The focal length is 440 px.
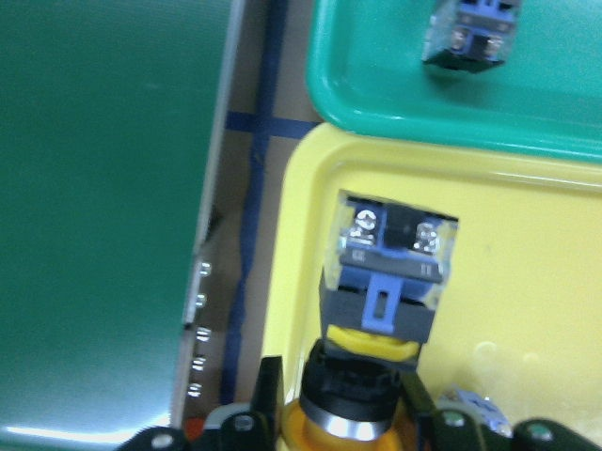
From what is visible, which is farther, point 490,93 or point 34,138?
point 490,93

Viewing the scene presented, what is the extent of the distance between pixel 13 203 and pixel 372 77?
17.3 cm

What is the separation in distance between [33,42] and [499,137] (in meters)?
0.202

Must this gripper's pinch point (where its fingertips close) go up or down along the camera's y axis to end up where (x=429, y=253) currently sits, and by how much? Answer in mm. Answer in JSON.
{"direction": "up", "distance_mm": 50}

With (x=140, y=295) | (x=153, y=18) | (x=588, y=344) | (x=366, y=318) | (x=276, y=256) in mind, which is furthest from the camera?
(x=588, y=344)

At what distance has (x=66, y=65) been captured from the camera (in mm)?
161

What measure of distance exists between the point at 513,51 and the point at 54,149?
22.3 cm

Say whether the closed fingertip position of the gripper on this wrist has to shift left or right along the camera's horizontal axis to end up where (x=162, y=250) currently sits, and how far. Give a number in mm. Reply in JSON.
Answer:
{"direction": "left", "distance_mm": 69}

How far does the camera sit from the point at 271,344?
233 mm

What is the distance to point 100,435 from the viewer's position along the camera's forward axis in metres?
0.193

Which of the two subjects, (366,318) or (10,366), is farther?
(10,366)

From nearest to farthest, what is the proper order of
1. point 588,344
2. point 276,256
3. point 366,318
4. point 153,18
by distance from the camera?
point 366,318 < point 153,18 < point 276,256 < point 588,344

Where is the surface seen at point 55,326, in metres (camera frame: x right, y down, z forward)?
(-0.103, 0.042, 0.182)

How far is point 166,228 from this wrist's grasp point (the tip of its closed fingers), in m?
0.088

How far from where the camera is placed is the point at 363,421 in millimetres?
117

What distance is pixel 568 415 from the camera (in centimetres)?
27.8

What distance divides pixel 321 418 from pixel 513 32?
180 mm

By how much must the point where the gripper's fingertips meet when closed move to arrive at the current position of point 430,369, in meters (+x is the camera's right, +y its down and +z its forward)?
(0.067, 0.031, 0.109)

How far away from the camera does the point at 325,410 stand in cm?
11.7

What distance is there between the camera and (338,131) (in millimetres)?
210

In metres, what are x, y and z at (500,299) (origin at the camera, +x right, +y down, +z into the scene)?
(0.118, 0.044, 0.260)

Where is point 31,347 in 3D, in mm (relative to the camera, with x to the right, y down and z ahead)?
(-114, 51, 184)

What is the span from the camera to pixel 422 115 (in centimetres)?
21.2

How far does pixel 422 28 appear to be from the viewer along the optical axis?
22.4 centimetres

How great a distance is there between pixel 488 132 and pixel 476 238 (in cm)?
6.7

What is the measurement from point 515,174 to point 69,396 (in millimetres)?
244
